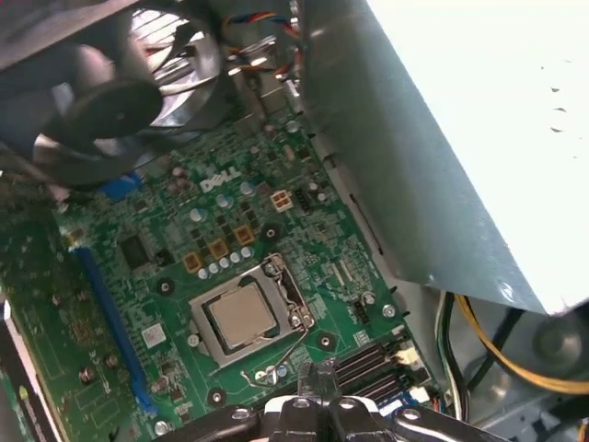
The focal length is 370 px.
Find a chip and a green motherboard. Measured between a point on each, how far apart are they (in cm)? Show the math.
Chip: at (133, 250), depth ≈ 23.2 cm
Green motherboard: at (240, 276), depth ≈ 22.7 cm
Offset in the image plane ≈ 7.1 cm
Depth offset = 23.2 - 22.7 = 0.5 cm
Distance = √(offset in the image plane² + depth offset²) = √(7.1² + 0.5²) = 7.1 cm
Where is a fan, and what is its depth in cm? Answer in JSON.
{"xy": [85, 103], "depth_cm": 12.5}
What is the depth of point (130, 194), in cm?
23.7
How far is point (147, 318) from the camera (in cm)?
23.0
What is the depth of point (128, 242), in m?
0.233
